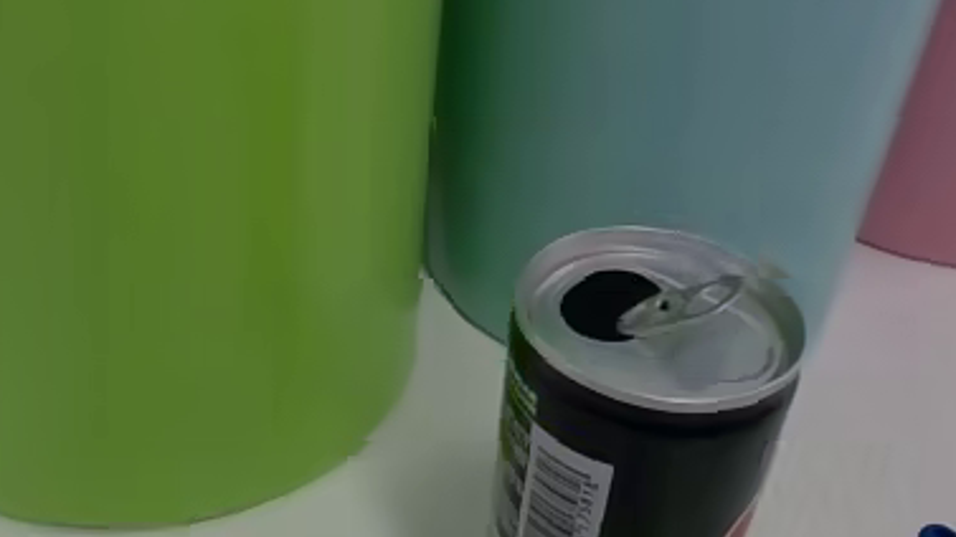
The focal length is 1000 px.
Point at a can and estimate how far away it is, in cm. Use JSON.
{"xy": [642, 487], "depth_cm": 16.6}
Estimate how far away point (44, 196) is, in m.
0.193
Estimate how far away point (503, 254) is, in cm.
31.4
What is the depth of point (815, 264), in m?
0.316
